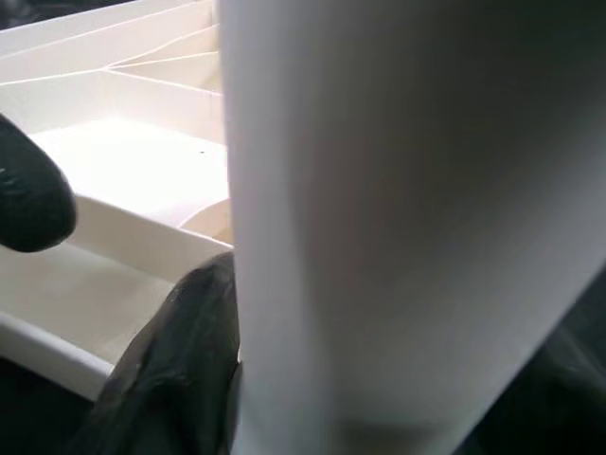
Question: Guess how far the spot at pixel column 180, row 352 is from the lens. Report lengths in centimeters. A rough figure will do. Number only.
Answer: 6

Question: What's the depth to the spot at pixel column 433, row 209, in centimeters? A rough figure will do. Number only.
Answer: 5

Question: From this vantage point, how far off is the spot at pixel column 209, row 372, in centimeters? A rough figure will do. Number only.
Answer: 6

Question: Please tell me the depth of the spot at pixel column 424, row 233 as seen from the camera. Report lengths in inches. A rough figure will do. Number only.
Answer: 2

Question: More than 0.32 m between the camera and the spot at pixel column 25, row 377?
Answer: No.

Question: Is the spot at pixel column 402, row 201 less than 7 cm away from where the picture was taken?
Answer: Yes.

